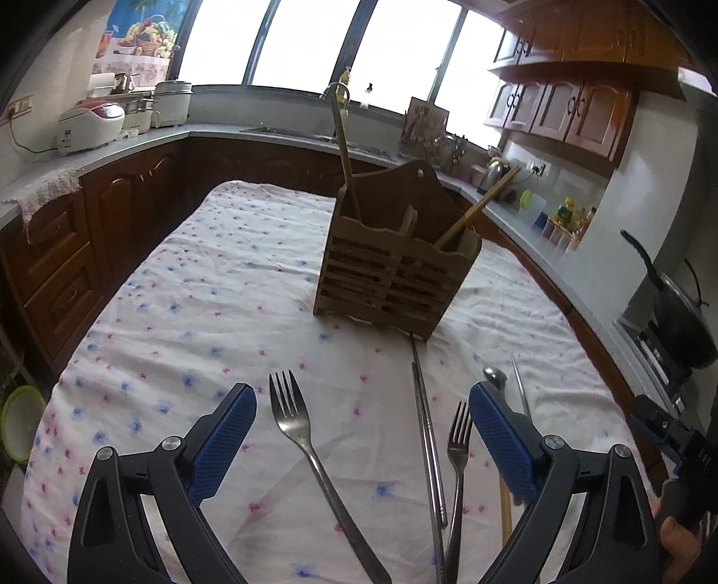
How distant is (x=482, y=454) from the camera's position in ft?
0.704

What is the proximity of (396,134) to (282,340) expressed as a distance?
1.757 metres

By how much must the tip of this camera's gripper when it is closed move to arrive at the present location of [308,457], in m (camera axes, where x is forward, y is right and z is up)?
(0.047, -0.040, -0.074)

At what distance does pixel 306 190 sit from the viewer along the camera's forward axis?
1.223 meters

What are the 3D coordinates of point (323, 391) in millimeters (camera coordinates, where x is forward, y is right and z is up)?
(228, -34, -73)

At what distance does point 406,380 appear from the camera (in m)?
0.264

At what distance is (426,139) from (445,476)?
1683 millimetres

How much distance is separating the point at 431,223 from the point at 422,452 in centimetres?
23.2

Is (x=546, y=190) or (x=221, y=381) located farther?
(x=546, y=190)

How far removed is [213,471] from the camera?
6.4 centimetres

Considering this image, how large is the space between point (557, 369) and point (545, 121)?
1322 mm

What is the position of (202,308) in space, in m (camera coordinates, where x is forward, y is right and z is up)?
(0.253, -0.168, -0.002)

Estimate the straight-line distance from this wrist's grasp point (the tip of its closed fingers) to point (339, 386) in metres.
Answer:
0.114

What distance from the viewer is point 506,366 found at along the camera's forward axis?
1.063 ft

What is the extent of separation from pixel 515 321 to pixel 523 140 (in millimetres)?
1629

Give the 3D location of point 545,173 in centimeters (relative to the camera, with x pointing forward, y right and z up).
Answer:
(127.1, 111.1, 81.8)

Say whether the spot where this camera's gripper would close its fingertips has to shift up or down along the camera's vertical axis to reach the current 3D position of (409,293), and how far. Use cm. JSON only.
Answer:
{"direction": "up", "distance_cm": 4.9}

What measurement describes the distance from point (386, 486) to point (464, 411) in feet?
0.386

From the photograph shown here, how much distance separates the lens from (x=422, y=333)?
1.037 feet

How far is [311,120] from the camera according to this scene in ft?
4.810

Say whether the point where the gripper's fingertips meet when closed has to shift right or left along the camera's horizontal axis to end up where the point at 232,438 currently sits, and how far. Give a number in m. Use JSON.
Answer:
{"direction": "left", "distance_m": 0.045}

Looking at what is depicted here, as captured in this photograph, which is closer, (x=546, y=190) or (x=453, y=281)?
(x=453, y=281)

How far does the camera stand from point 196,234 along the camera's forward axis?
1.157 ft

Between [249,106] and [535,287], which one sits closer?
[535,287]

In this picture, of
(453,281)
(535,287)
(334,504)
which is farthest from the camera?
(535,287)

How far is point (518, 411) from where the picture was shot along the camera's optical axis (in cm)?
26.8

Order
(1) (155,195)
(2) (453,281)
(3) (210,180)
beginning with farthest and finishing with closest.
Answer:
1. (3) (210,180)
2. (1) (155,195)
3. (2) (453,281)
